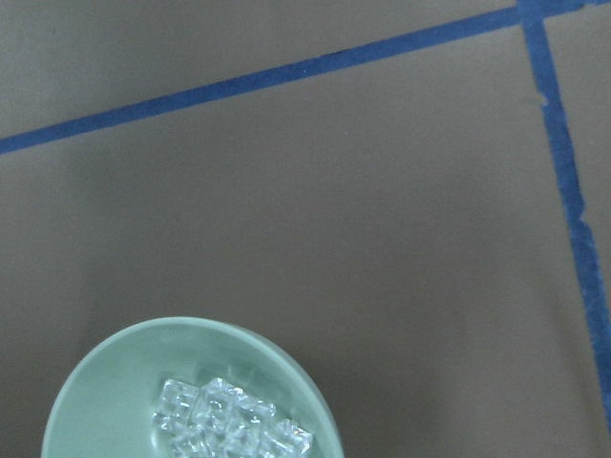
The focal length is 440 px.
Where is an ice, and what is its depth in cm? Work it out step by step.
Position in the image: (177, 401)
Opposite edges: (167, 431), (183, 383)
Apparent size = √((183 − 167)² + (431 − 383)²) = 51 px
Actual size ≈ 2.7 cm
Distance = focal length × actual size / apparent size = 440 × 2.7 / 51 = 23.3 cm
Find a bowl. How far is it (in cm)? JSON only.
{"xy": [102, 410], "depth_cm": 21.0}
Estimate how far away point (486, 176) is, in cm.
21.6
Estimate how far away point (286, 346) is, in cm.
23.2
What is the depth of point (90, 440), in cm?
20.8
